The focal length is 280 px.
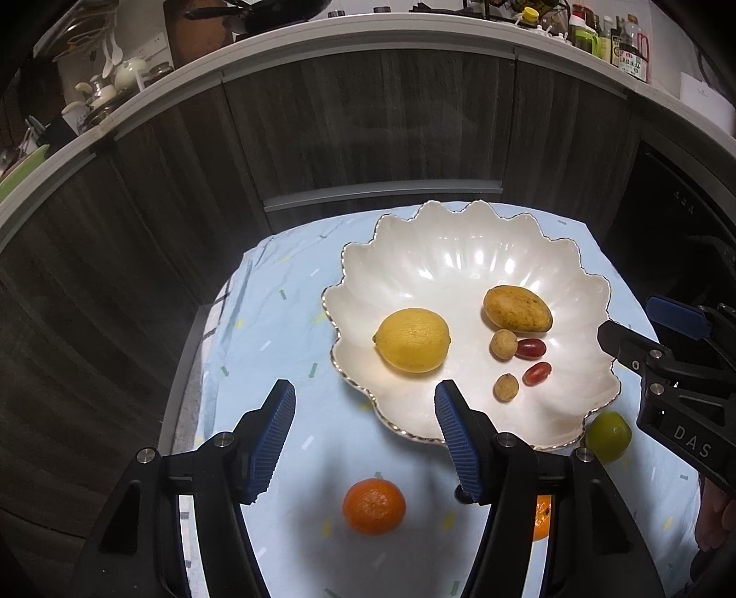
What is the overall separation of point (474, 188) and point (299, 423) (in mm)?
609

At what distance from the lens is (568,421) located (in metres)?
0.163

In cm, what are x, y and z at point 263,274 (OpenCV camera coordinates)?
(-13.3, -5.1, 35.4)

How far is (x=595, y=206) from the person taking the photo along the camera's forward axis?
0.575 metres

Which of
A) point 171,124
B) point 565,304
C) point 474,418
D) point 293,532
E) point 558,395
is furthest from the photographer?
point 171,124

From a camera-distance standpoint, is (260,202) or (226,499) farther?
(260,202)

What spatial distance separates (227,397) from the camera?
248 mm

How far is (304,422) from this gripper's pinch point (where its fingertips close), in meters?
0.131

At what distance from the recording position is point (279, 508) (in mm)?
185

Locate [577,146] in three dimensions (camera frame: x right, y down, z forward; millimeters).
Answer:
(517, -408, 452)

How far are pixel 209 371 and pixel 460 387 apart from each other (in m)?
0.252

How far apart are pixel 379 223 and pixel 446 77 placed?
395mm

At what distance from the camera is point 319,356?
273mm

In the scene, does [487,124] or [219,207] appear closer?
[487,124]

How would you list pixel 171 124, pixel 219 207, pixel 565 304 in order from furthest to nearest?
pixel 219 207, pixel 171 124, pixel 565 304

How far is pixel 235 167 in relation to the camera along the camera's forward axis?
0.528m

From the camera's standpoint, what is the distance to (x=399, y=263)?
0.305 metres

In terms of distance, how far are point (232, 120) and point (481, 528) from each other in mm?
730

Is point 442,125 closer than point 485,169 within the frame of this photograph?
Yes

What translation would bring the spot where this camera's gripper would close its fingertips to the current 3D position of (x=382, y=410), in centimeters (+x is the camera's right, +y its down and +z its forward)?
(1.2, 2.9, 4.9)

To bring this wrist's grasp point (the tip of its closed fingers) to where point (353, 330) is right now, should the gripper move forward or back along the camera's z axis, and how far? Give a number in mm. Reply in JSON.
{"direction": "forward", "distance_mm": 116}

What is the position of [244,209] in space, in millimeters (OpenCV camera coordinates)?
(-296, -256, 621)

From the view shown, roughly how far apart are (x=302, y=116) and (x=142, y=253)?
0.563m

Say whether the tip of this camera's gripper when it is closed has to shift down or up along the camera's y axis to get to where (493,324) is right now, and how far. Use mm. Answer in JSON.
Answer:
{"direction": "up", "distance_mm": 23}

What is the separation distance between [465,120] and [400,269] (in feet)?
1.369

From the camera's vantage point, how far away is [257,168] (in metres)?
0.539

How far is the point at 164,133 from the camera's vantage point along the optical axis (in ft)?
1.379
